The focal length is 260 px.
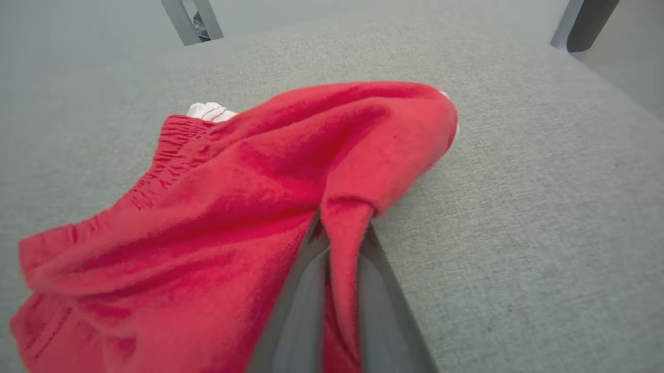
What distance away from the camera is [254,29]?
577 millimetres

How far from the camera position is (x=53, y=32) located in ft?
1.672

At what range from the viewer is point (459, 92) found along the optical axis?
18.7 centimetres

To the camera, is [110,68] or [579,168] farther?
[110,68]

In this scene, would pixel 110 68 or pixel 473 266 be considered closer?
pixel 473 266

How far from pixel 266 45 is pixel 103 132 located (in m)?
0.175

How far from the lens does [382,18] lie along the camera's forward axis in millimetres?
297

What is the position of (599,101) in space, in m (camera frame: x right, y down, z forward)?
(0.187, -0.059, 0.170)

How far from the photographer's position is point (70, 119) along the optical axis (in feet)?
0.721

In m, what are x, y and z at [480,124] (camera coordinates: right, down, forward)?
(0.097, -0.040, 0.165)

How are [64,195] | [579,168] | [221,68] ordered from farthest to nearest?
[221,68] → [64,195] → [579,168]

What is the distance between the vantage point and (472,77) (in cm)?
19.8

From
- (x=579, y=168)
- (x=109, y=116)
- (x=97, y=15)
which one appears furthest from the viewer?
(x=97, y=15)

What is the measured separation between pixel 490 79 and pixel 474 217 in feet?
0.433

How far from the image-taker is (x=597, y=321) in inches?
3.77

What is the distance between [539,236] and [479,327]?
0.054 metres

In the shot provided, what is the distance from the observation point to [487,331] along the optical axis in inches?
3.90

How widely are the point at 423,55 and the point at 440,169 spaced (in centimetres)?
13.7

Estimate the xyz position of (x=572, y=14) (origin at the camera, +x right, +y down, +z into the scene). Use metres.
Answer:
(0.678, -0.483, 0.680)

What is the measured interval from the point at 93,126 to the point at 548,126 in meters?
0.339

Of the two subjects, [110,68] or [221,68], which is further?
[110,68]

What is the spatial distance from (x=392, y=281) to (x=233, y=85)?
21.7cm

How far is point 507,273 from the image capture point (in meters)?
0.110
